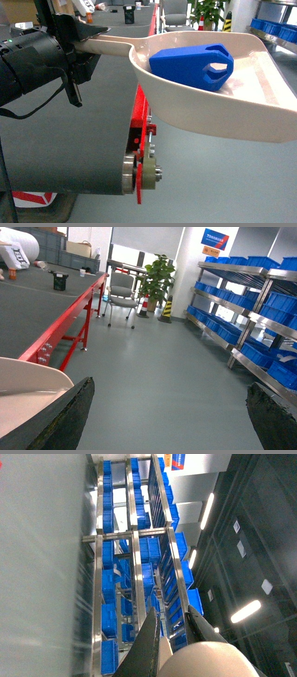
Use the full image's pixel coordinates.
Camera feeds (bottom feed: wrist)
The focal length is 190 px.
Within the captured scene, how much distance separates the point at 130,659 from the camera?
6.3cm

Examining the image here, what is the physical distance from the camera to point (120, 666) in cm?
6.1

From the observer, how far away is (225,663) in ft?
0.201

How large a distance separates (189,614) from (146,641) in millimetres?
26

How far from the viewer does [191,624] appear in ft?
0.265

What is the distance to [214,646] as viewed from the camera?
0.070 metres

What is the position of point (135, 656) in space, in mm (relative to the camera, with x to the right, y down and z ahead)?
(-6, 30, 64)

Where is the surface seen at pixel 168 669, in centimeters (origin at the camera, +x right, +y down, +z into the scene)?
(0.5, 3.5, 6.5)

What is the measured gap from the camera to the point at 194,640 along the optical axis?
7.9 centimetres

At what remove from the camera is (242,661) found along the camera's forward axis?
63mm

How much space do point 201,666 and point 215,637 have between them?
13 mm

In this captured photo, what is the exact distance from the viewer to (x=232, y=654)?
0.218ft
